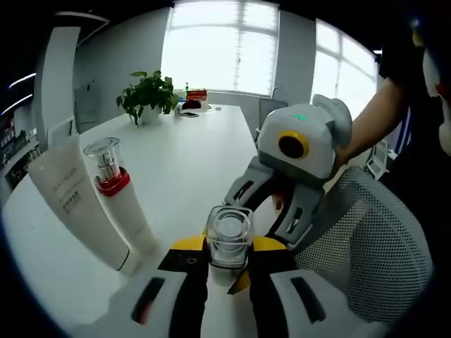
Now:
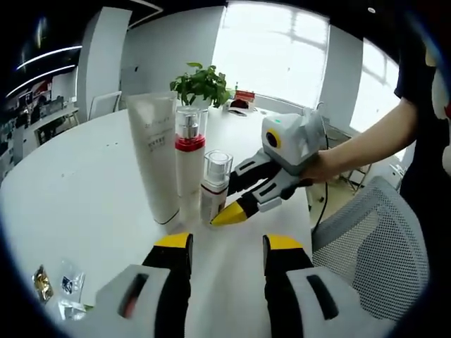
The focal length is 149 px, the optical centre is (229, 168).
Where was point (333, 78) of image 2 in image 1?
[287, 61]
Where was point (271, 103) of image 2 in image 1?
[224, 96]
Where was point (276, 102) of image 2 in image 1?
[229, 95]
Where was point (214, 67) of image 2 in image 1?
[159, 72]
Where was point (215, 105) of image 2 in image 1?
[165, 112]
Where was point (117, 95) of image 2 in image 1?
[70, 121]
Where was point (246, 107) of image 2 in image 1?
[199, 106]
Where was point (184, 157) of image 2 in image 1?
[113, 201]
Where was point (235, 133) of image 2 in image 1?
[186, 139]
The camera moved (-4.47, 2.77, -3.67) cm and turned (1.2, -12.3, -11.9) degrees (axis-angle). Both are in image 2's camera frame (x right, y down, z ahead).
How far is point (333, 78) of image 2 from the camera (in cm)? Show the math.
Match in image 1: (287, 61)
Lens distortion: too large to triangulate
Depth ≈ 154.5 cm
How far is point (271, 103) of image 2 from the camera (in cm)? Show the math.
Match in image 1: (224, 96)
Lens distortion: too large to triangulate
Depth ≈ 210.7 cm
